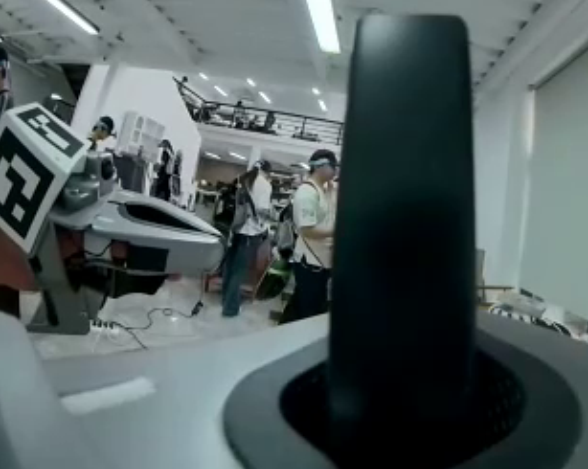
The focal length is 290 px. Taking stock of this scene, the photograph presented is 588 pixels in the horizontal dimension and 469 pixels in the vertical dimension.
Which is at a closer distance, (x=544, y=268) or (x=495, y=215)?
(x=544, y=268)

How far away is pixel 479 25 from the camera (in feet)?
5.278

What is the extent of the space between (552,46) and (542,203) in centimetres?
124.2

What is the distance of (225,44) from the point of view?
11.239 feet

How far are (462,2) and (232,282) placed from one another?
10.904 feet

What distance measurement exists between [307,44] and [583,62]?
260.1 centimetres

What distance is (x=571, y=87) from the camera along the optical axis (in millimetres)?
1178

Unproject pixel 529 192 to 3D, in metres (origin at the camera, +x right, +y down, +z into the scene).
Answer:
(1.884, -0.273, 1.815)

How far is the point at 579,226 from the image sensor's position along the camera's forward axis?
117.9cm

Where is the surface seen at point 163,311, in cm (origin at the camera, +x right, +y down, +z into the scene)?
(-122.9, 72.1, 289.5)

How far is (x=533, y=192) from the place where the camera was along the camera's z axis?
1.760 m

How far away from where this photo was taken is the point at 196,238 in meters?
0.253

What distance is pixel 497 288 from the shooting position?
5.800 feet

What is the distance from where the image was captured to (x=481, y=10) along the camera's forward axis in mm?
1436

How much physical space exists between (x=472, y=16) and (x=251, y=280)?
351.9cm

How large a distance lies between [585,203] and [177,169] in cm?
686.5

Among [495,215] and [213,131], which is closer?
[495,215]

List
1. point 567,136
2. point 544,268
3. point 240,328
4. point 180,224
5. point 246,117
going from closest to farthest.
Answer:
1. point 180,224
2. point 567,136
3. point 544,268
4. point 240,328
5. point 246,117

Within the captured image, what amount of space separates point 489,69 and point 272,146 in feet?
12.806

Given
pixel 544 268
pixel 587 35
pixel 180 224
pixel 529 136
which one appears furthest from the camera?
pixel 529 136

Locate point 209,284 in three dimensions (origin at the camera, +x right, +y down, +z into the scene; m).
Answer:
(-1.004, 0.593, 3.726)

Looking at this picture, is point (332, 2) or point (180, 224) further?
point (332, 2)

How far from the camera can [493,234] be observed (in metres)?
2.135
